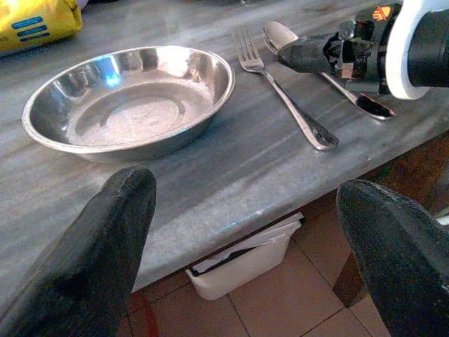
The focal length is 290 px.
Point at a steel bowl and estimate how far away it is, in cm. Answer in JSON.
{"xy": [130, 104], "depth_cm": 25.6}
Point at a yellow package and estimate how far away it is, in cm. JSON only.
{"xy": [31, 24], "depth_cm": 34.3}
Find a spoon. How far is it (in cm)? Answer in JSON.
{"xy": [279, 35], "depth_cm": 33.0}
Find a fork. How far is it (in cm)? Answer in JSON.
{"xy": [317, 135], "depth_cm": 21.1}
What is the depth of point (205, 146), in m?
0.22
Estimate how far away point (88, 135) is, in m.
0.23
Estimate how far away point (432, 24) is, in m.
0.15
